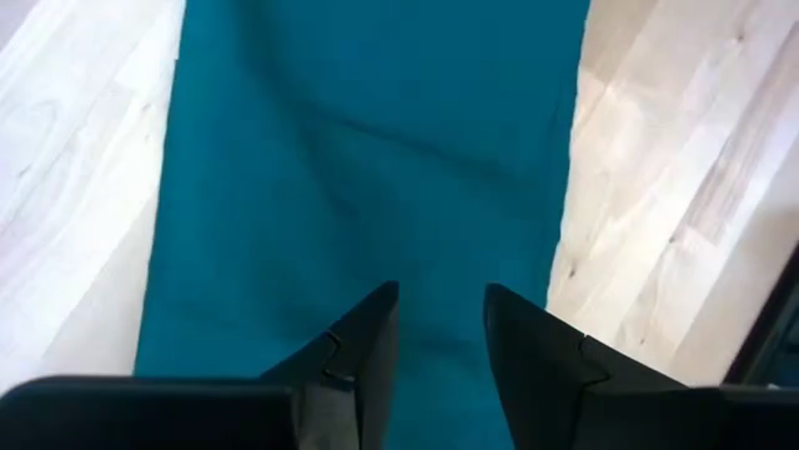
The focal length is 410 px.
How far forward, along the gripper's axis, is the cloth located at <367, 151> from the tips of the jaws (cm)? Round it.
Approx. 14 cm.
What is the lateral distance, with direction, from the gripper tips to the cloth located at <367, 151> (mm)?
Best guess: 31 mm left.
